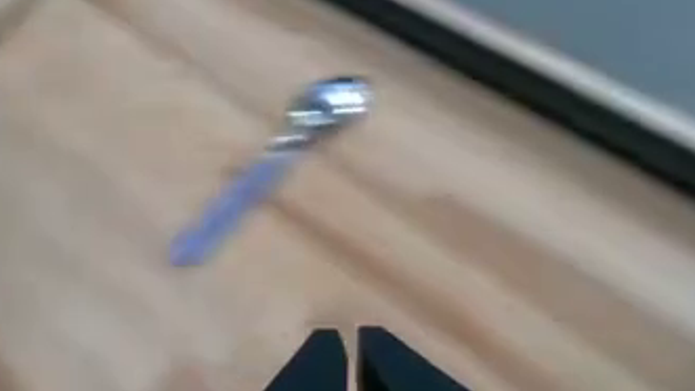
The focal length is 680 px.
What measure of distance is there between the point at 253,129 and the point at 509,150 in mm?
162

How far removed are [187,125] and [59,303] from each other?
145 mm

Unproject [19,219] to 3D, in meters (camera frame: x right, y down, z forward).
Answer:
(-0.224, 0.016, 0.447)

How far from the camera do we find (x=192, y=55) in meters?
0.49

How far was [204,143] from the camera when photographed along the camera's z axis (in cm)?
45.1

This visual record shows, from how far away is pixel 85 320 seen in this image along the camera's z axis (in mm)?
405

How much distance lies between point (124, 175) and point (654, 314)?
32.7cm

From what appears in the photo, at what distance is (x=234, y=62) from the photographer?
47.9 cm

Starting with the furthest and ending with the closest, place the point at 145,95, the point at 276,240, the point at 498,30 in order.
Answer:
the point at 145,95 → the point at 498,30 → the point at 276,240

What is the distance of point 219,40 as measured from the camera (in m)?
0.49

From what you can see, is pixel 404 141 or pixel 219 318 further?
pixel 404 141

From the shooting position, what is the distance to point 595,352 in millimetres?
354

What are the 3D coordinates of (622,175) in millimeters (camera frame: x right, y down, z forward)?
(151, -10, 396)

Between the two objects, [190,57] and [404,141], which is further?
[190,57]

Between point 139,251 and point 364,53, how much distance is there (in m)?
0.20

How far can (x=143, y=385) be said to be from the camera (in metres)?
0.38

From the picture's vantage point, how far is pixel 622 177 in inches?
15.57

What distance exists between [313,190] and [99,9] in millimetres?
245

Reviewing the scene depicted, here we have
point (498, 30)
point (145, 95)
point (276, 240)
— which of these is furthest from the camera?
point (145, 95)

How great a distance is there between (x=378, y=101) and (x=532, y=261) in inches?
5.51

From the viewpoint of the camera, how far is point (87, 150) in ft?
1.52

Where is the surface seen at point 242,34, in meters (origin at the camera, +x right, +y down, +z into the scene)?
(-0.076, -0.114, 0.489)

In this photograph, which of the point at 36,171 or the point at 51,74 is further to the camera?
the point at 51,74
